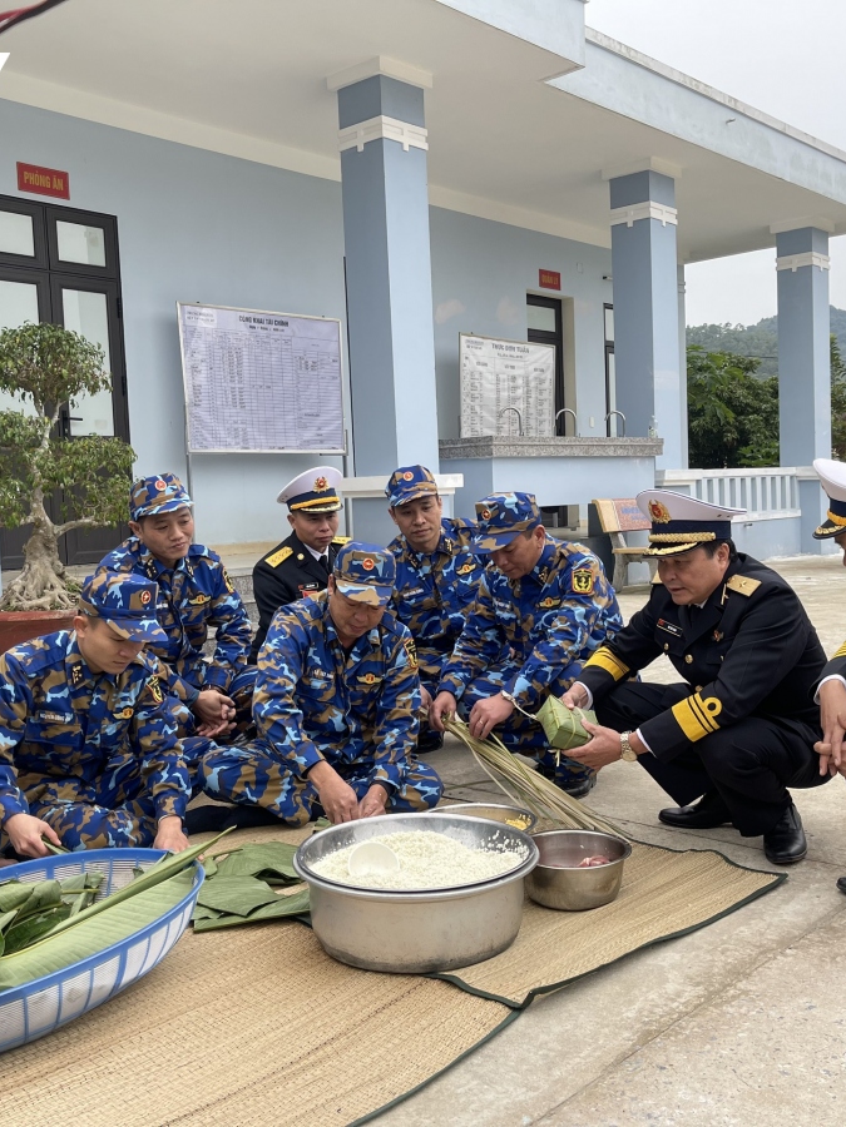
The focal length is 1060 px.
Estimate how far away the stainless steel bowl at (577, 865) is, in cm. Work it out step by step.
Opposite edges: (525, 878), (621, 878)
Actual size ≈ 24.7 cm
Size in pixels = 621 - 525 = 96 px
Distance = focal length · actual size / size in pixels = 1060 · 24.7 / 96 = 272.7 cm
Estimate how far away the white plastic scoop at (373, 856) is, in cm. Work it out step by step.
Opposite edges: (347, 863), (399, 862)
Actual size ≈ 12.2 cm
Size in pixels = √((399 - 347)² + (863 - 862)²) = 52 px
Distance = focal length · actual size / size in pixels = 1060 · 12.2 / 52 = 248.7 cm
